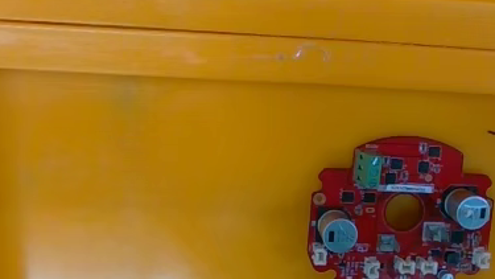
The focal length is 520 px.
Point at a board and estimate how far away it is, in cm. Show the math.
Position in the image: (399, 225)
Edges: (310, 221), (489, 230)
Size in pixels = sqrt((489 - 310)^2 + (230 - 221)^2) = 179 px
Actual size ≈ 9.0 cm
Distance = focal length * actual size / size in pixels = 520 * 9.0 / 179 = 26.1 cm
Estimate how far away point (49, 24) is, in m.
0.164
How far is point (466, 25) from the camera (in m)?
0.168
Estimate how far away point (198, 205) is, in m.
0.254
